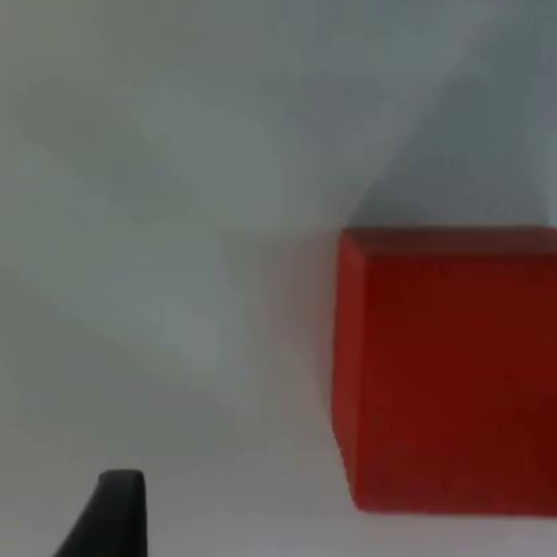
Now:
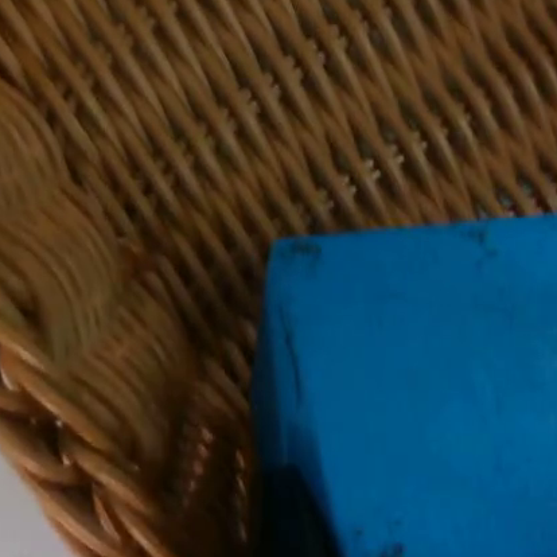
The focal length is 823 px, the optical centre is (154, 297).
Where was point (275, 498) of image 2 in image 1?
on the gripper
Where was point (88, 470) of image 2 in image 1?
out of view
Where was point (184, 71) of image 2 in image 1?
out of view
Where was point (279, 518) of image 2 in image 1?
on the gripper
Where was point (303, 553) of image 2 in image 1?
on the gripper
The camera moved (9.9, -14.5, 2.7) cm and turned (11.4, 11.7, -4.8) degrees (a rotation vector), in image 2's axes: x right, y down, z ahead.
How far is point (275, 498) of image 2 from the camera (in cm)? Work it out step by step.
In image 1: it moves with the camera, so can't triangulate
Estimated depth ≈ 10.3 cm
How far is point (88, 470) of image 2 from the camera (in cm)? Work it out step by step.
In image 1: out of view, so can't triangulate
Estimated depth ≈ 12.5 cm
